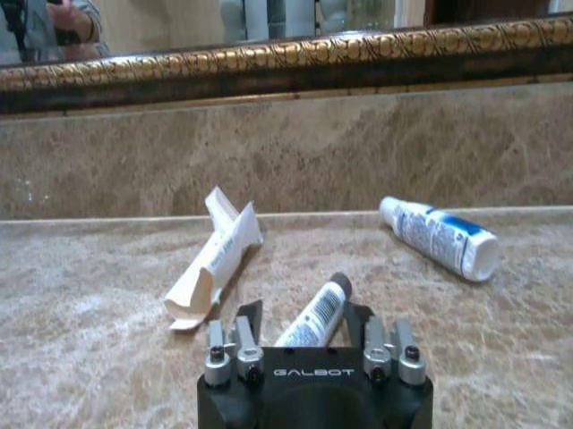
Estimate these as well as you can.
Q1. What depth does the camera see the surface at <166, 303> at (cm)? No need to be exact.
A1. 24 centimeters.

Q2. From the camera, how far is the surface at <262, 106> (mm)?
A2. 399 millimeters.

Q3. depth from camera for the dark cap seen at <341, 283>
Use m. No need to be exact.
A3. 0.24 meters.

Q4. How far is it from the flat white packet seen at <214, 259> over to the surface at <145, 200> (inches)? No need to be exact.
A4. 10 inches.

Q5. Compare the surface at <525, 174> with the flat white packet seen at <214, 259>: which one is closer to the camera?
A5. The flat white packet seen at <214, 259>.

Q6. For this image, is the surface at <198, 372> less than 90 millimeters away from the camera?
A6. No.

